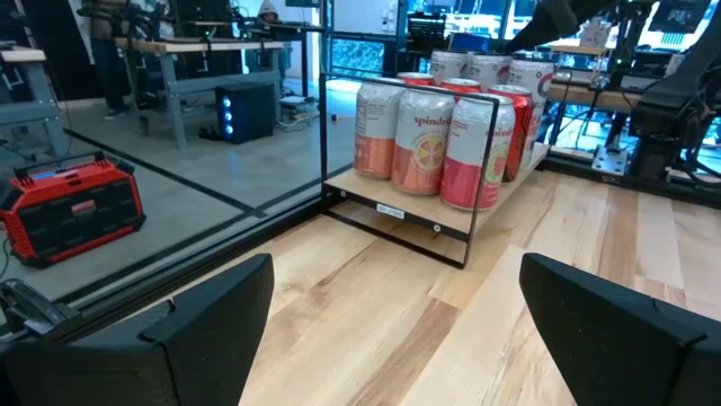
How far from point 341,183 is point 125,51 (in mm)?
3351

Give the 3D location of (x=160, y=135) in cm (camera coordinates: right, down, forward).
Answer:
(-184.7, -62.8, 329.3)

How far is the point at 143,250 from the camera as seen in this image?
1.703 meters

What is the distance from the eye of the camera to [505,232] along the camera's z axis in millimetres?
464

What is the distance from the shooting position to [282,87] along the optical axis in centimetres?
364.8

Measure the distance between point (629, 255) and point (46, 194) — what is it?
6.384 ft

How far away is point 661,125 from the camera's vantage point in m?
0.576

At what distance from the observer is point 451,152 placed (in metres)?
0.388

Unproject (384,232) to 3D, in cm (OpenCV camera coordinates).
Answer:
(2.5, 3.3, 43.5)

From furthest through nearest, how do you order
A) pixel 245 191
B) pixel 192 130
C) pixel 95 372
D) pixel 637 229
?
pixel 192 130, pixel 245 191, pixel 637 229, pixel 95 372

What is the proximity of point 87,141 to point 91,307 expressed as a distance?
11.650 ft

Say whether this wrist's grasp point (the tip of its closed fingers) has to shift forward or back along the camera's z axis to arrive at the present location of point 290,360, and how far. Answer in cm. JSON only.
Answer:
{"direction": "forward", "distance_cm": 15.6}

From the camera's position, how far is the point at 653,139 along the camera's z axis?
59.5 centimetres

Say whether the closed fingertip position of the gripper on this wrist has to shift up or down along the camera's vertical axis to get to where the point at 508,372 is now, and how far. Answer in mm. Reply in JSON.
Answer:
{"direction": "down", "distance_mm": 103}

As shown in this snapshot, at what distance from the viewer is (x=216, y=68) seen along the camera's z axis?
305.0 cm

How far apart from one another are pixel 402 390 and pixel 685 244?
457 mm

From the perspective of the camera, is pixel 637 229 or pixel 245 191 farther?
pixel 245 191

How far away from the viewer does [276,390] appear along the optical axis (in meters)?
0.243

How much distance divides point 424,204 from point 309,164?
2423mm

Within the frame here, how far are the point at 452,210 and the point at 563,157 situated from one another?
0.434 meters

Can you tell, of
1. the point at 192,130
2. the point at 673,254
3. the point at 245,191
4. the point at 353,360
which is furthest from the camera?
the point at 192,130

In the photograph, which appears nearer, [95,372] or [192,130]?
[95,372]

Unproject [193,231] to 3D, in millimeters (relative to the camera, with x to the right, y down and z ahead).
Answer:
(-876, 137, 1866)

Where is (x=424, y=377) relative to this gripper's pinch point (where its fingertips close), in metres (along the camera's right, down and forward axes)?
(0.033, 0.103, 0.148)

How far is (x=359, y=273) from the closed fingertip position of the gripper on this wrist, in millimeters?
257

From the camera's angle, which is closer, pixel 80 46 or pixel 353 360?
pixel 353 360

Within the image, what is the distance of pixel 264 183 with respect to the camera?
2.419 metres
